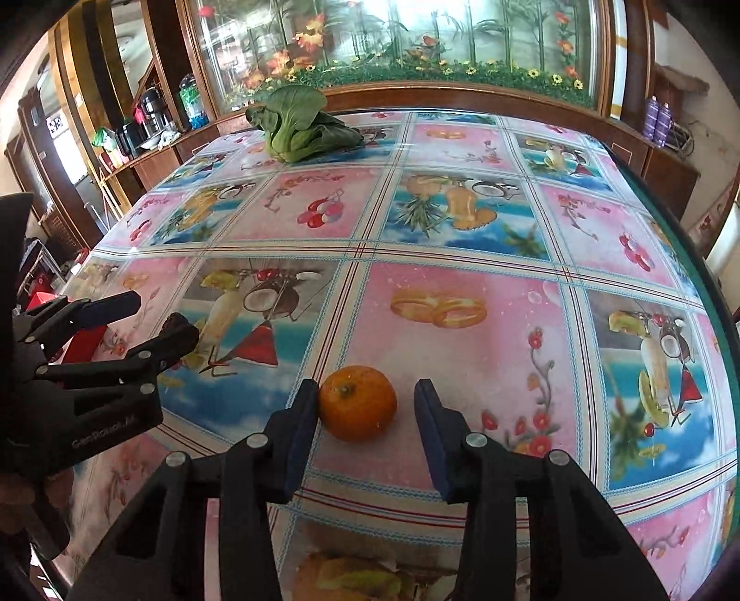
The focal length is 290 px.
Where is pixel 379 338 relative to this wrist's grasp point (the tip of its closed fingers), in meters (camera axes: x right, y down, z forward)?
(0.005, -0.023, 0.017)

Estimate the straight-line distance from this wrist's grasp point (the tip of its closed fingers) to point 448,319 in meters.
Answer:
0.06

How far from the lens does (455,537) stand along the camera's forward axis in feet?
0.27

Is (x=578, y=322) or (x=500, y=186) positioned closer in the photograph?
(x=578, y=322)

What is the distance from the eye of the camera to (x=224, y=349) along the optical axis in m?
0.15

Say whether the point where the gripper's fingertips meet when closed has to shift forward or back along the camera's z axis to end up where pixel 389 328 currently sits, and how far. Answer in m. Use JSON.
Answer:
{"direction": "forward", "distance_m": 0.020}

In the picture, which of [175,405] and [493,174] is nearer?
[175,405]

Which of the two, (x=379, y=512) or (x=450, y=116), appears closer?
(x=379, y=512)

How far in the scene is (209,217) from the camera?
0.26 meters

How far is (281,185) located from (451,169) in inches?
7.06

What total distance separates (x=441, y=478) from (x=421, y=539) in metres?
0.05

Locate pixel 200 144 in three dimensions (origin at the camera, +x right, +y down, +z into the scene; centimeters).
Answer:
(-81.3, -82.3, 104.5)

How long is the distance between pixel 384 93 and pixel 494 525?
46.65 inches

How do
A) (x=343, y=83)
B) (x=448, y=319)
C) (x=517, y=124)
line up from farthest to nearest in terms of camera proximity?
(x=343, y=83) > (x=517, y=124) > (x=448, y=319)

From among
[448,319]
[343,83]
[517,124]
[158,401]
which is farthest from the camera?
[343,83]

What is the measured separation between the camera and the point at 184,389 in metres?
0.14

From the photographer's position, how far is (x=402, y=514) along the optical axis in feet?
0.31

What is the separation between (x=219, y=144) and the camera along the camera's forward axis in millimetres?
462

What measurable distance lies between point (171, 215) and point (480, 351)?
38.2 cm

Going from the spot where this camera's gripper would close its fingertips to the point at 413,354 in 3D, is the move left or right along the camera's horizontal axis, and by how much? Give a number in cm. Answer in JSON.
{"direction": "right", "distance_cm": 2.2}

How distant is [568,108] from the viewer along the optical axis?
0.68 meters

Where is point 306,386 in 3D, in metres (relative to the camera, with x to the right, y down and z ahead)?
(-0.024, 0.030, 0.110)

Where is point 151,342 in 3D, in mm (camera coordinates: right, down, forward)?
(-112, 15, 117)

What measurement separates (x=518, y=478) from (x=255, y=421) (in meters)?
0.12

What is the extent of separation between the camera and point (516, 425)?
0.355ft

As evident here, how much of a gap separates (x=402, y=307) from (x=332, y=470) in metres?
0.09

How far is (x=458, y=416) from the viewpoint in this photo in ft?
0.28
